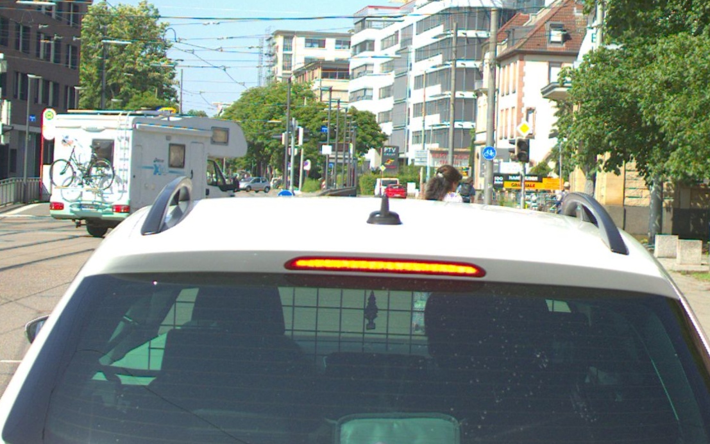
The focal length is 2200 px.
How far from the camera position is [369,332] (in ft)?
12.9

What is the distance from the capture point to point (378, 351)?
12.3 ft

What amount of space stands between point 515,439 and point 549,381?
116mm

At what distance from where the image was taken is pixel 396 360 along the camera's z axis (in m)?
3.74

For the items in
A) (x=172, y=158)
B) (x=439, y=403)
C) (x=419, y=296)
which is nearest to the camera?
(x=439, y=403)

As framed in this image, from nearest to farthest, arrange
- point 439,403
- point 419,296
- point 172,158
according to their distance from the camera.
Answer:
point 439,403, point 419,296, point 172,158

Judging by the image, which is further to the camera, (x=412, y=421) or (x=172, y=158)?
(x=172, y=158)

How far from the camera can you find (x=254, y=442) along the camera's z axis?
370 cm

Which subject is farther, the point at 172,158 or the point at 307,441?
the point at 172,158

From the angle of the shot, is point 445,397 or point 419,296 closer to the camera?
point 445,397

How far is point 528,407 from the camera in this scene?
3830mm

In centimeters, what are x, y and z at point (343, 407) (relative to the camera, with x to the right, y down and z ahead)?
(-2, 31, 367)

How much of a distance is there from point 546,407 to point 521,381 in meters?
0.07

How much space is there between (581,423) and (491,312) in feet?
0.95

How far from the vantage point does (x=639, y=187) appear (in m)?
58.6

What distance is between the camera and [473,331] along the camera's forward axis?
3.91 meters

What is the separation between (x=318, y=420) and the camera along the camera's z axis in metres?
3.91

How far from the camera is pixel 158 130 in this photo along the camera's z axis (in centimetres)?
5108

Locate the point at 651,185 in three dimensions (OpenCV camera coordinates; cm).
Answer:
(794, -96, 5865)

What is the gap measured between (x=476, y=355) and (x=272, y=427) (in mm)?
370

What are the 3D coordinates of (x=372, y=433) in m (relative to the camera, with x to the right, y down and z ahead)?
(0.03, 0.36, 3.82)

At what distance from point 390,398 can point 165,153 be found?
4782cm

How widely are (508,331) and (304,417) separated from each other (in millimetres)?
394
